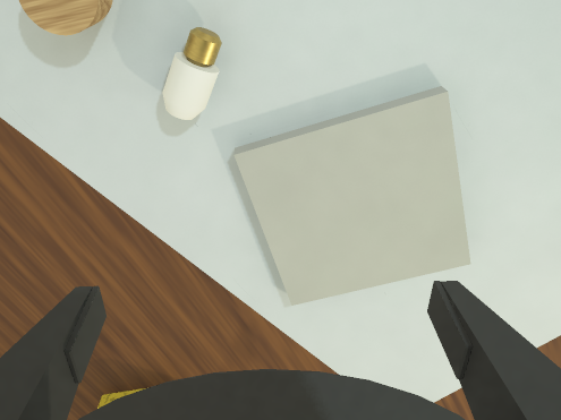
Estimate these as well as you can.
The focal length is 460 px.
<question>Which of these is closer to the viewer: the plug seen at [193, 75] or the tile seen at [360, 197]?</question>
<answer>the plug</answer>
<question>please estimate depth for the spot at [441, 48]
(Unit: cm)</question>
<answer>21.1cm</answer>
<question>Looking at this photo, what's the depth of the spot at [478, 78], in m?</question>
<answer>0.219m</answer>
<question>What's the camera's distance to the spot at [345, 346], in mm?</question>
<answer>310mm</answer>
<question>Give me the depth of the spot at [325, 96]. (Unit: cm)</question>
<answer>22.1cm</answer>
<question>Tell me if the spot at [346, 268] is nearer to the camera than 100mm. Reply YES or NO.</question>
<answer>NO</answer>
